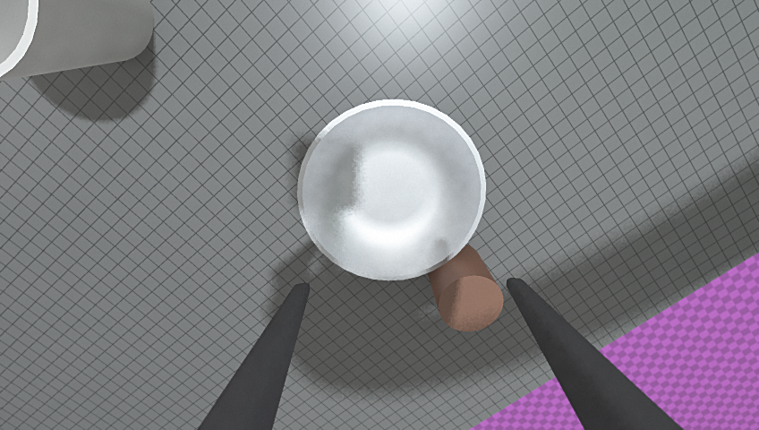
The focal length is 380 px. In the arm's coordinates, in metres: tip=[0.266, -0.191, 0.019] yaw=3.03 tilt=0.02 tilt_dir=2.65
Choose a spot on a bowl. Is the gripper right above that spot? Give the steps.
Bowl: pixel (391, 190)
Where the gripper would land: (391, 197)
Error right in the image ≈ -0.001 m
Error up in the image ≈ 0.005 m
Image right, in the arm's axes = (cos(yaw), sin(yaw)) = (cos(3.03), sin(3.03)) = (-0.994, 0.111)
Image up, in the arm's axes = (-sin(yaw), cos(yaw)) = (-0.111, -0.994)
Move = error right * image right + error up * image up = -0.001 * (-0.994, 0.111) + 0.005 * (-0.111, -0.994) = (0.000, -0.005) m
New position = tip + move = (0.266, -0.191) + (0.000, -0.005) = (0.266, -0.196) m
Length of the move = sqrt(0.000^2 + (-0.005)^2) = 0.005 m
Lined up (within 0.02 m)? 0.005 < 0.02, so yes
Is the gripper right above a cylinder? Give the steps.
Cylinder: pixel (466, 292)
Where the gripper would land: (391, 197)
Error right in the image ≈ 0.041 m
Error up in the image ≈ -0.047 m
Image right, in the arm's axes = (cos(yaw), sin(yaw)) = (cos(3.03), sin(3.03)) = (-0.994, 0.111)
Image up, in the arm's axes = (-sin(yaw), cos(yaw)) = (-0.111, -0.994)
Move = error right * image right + error up * image up = 0.041 * (-0.994, 0.111) + (-0.047) * (-0.111, -0.994) = (-0.036, 0.051) m
New position = tip + move = (0.266, -0.191) + (-0.036, 0.051) = (0.230, -0.140) m
Length of the move = sqrt((-0.036)^2 + 0.051^2) = 0.062 m
Lined up (within 0.02 m)? 0.062 >= 0.02, so no
